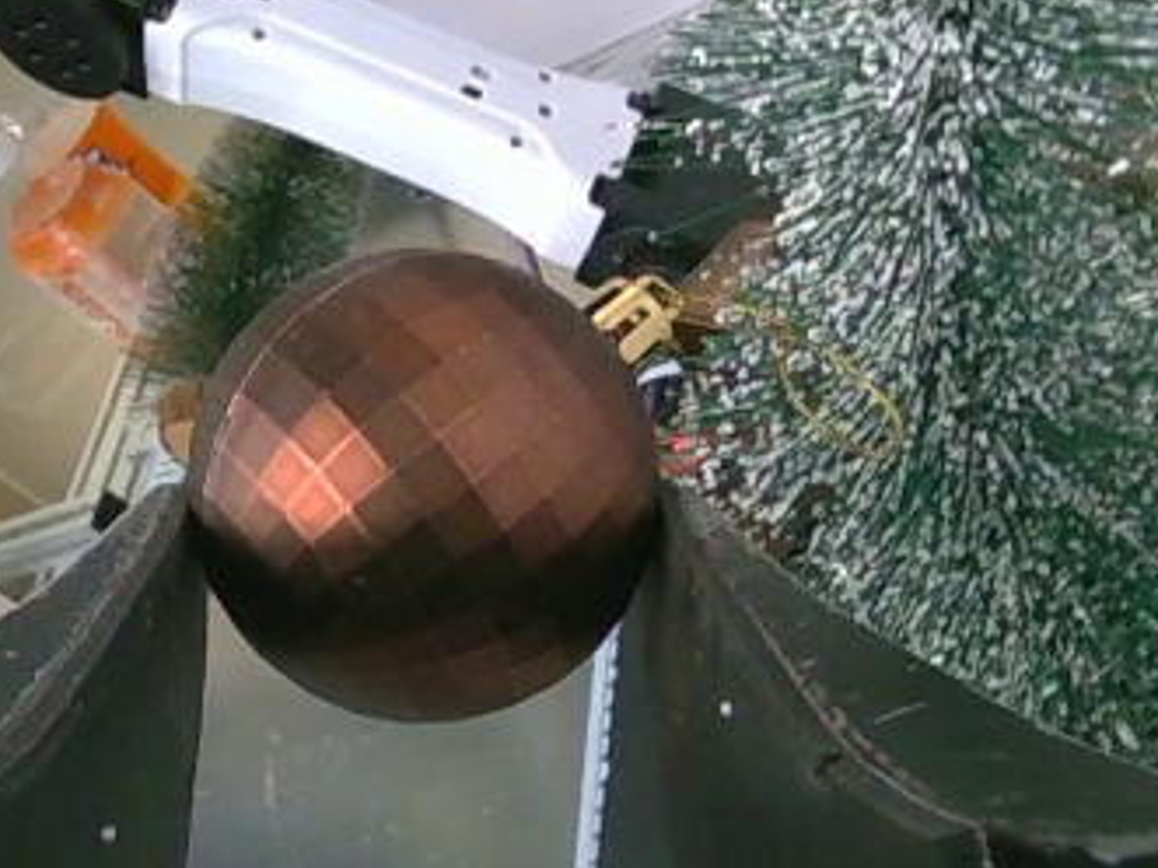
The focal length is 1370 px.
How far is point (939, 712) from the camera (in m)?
0.083
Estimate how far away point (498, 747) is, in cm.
61.0
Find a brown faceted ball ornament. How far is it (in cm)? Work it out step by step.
Pixel: (421, 491)
Endpoints: (423, 253), (423, 719)
Apparent size = 719 - 253 = 466 px
Actual size ~ 4.7 cm
Depth = focal length * actual size / apparent size = 1370 * 4.7 / 466 = 13.8 cm
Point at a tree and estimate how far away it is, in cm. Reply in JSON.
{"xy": [1005, 362], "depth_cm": 18.7}
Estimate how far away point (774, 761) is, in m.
0.084
